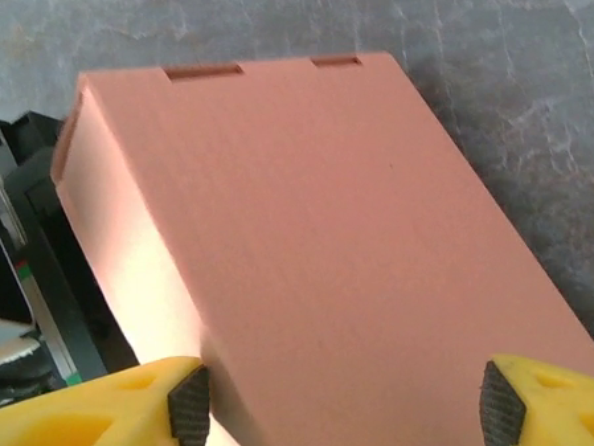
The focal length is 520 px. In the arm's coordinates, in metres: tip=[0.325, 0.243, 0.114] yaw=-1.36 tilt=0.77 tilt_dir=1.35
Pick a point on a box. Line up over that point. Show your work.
Box: pixel (311, 269)
Spot straight below the gripper: (380, 355)
Gap right in the picture ≈ -0.016 m
Gap up in the picture ≈ 0.014 m
Picture right, in the arm's axes = (cos(yaw), sin(yaw)) = (cos(-1.36), sin(-1.36)) = (0.209, -0.978)
Picture up, in the arm's axes = (-sin(yaw), cos(yaw)) = (0.978, 0.209)
Move = gap right * picture right + gap up * picture up = -0.016 * (0.209, -0.978) + 0.014 * (0.978, 0.209) = (0.010, 0.019) m
Goal = tip + move = (0.325, 0.243) + (0.010, 0.019) = (0.335, 0.262) m
Distance to move = sqrt(0.010^2 + 0.019^2) = 0.021 m
Lined up to begin with (within 0.02 m)? 0.021 >= 0.02, so no
